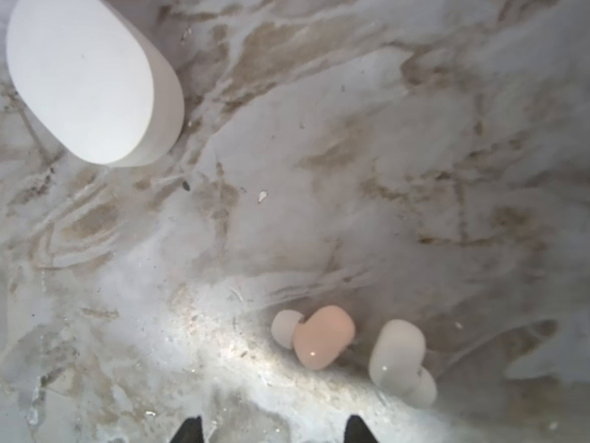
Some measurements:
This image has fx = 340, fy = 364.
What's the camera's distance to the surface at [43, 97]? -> 10.6 centimetres
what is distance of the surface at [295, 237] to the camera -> 11.9 centimetres
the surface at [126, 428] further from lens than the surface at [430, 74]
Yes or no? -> yes
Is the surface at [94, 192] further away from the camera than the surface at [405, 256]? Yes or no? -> yes
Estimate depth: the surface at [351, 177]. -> 11.4 centimetres
